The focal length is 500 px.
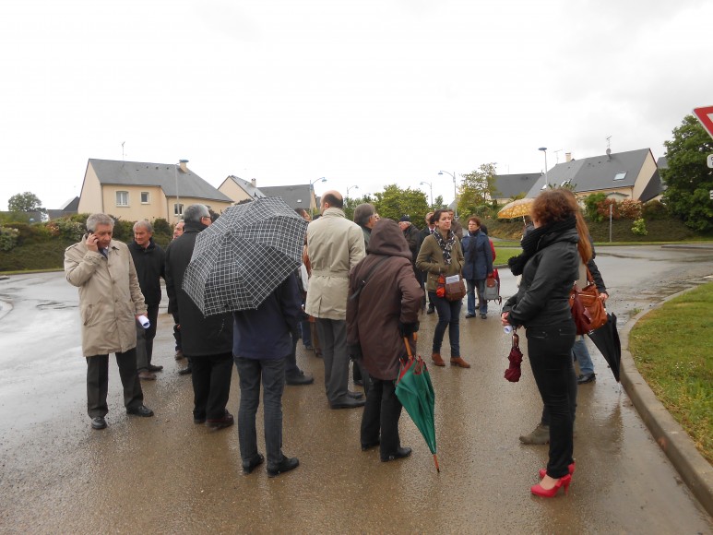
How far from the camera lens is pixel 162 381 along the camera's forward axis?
6.48m

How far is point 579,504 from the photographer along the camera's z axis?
3281 mm

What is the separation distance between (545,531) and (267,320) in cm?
231

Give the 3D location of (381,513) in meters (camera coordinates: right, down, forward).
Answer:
(0.16, 1.61, 3.26)

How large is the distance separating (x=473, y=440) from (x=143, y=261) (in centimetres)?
497

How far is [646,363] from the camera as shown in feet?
18.7

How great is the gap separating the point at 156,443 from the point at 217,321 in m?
1.21

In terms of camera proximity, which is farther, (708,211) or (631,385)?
(708,211)

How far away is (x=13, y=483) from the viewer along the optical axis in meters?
3.90

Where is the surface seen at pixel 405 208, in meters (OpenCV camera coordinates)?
(5.91, -7.09, 60.44)

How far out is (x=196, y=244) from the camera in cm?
394

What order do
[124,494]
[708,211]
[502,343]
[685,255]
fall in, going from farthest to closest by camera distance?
[708,211], [685,255], [502,343], [124,494]

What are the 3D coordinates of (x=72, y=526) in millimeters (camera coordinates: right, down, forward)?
(-1853, 1687, 3258)

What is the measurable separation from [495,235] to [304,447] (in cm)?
4943

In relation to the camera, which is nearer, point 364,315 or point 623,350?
point 364,315

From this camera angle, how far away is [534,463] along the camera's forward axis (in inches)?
152

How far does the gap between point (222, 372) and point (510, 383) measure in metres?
3.25

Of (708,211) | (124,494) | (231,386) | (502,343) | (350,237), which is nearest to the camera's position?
(124,494)

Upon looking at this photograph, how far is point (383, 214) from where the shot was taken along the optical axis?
60.7 metres

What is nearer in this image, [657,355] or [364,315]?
[364,315]

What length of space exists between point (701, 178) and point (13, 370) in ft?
151

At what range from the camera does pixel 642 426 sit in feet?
14.7

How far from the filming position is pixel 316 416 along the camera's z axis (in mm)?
5043
